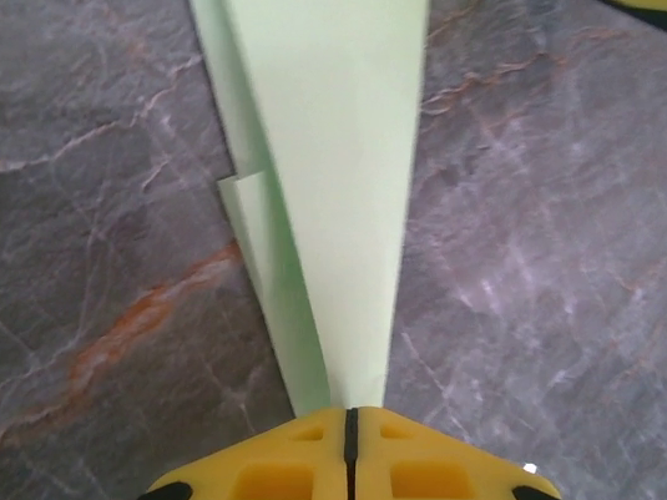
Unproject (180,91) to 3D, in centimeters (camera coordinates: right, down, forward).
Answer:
(-2.6, -2.7, 8.4)

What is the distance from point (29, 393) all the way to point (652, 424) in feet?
0.645

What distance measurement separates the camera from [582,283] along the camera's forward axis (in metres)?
0.145

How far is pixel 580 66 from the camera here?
0.431 feet

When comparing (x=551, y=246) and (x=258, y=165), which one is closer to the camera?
(x=258, y=165)

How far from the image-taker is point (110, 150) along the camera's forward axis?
0.080 metres

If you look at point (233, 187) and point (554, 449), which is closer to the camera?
point (233, 187)

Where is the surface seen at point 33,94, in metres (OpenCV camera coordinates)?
(-0.045, -0.023, 0.074)

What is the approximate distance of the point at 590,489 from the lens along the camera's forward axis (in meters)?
0.162

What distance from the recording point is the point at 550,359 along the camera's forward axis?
0.465 ft

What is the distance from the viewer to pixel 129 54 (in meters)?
0.080

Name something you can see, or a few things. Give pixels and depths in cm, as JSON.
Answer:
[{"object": "pale green paper plane", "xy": [326, 137], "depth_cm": 8.3}]

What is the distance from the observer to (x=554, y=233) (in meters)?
0.135

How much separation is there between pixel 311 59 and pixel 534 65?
0.231 ft

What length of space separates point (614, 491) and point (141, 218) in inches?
7.14

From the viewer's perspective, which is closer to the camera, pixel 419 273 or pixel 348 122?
pixel 348 122

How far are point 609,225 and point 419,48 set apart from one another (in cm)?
8.9

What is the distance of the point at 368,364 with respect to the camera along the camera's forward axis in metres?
0.095
